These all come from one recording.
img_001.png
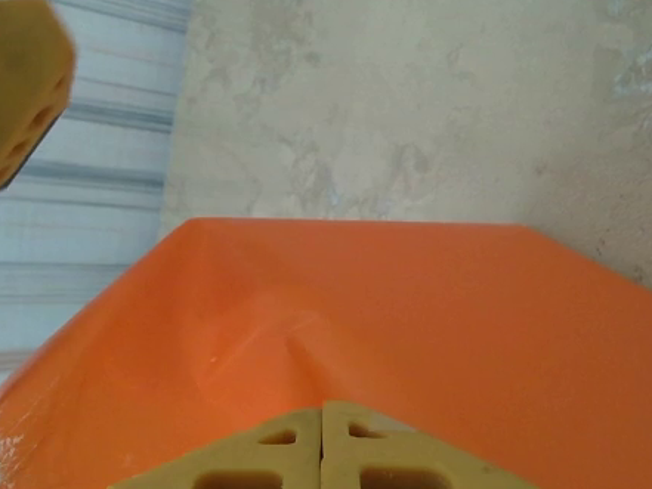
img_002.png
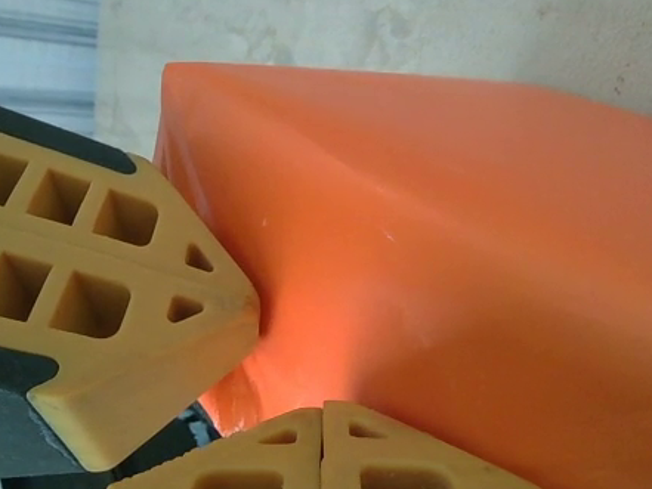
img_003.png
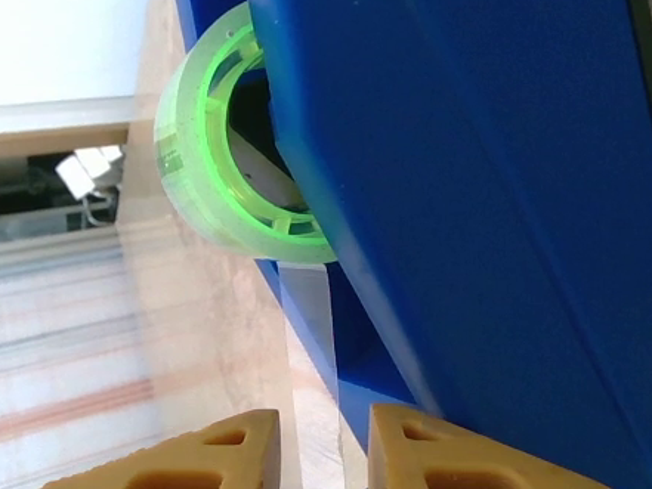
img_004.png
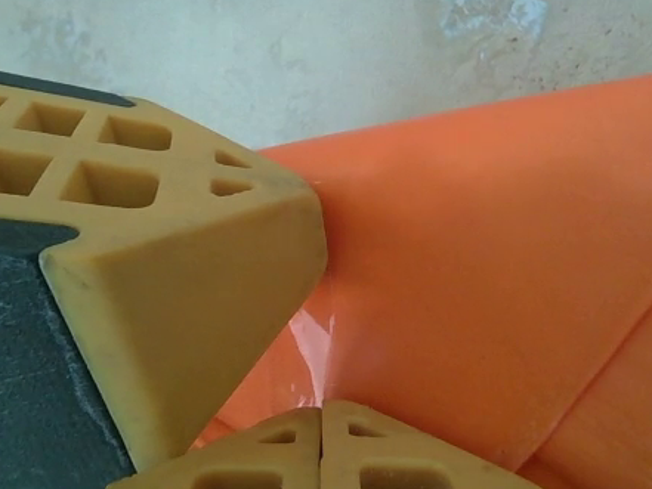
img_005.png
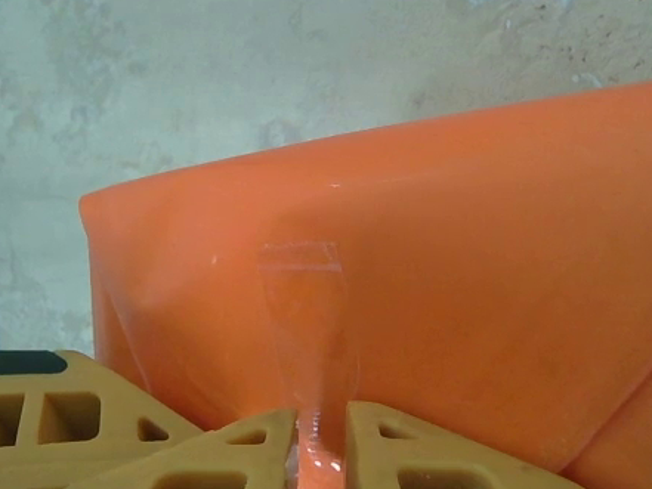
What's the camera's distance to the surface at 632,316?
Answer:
6.3 cm.
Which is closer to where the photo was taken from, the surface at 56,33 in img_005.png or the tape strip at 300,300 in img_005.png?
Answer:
The tape strip at 300,300 in img_005.png.
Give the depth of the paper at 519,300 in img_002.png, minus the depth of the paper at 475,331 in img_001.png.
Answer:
-7.1 cm.
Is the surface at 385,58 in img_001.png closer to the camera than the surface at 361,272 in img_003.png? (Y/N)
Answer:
N.
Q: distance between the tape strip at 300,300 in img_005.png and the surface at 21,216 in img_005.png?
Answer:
48.8 cm.
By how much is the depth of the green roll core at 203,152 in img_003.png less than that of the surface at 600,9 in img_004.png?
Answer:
11.5 cm.
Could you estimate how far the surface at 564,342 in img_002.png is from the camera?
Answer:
6.6 cm.
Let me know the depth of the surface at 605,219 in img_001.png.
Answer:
22.2 cm.
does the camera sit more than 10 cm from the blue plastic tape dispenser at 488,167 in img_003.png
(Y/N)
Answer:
N.
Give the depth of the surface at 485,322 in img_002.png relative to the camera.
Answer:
7.4 cm.
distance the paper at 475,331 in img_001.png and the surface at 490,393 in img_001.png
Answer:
2.4 cm.
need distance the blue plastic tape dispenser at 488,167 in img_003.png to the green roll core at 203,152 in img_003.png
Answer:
4.0 cm.
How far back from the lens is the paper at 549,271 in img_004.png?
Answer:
7.0 cm.
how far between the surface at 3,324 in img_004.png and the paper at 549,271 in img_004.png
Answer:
6.0 cm.
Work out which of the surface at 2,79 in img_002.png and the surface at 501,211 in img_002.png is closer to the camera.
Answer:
The surface at 501,211 in img_002.png.
